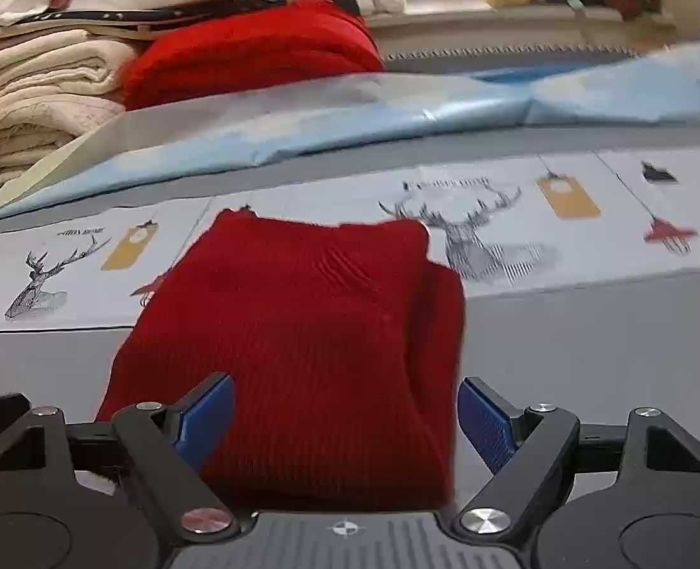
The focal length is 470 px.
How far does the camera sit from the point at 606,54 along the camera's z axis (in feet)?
3.883

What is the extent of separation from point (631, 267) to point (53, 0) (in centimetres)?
137.2

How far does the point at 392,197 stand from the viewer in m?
0.651

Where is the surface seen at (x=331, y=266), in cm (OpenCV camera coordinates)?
(-1.5, -1.5, 39.0)

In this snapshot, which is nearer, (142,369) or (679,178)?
(142,369)

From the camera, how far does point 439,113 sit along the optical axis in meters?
0.819

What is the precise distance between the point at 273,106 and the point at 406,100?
0.918ft

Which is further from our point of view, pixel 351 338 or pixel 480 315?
pixel 480 315

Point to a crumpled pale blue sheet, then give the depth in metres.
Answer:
(414,112), 0.849 metres

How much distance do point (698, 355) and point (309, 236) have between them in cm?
38.0

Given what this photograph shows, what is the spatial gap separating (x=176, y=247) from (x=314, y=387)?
436 mm

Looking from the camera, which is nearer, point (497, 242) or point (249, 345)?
point (249, 345)

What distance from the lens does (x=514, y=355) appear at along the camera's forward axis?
387mm

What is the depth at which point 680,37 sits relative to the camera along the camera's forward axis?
1140 mm

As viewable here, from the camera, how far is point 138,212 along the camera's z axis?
2.497ft

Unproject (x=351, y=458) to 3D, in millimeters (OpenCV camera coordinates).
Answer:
(1, 98, 255)

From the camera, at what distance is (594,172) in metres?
0.623

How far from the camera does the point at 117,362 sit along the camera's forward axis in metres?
0.334
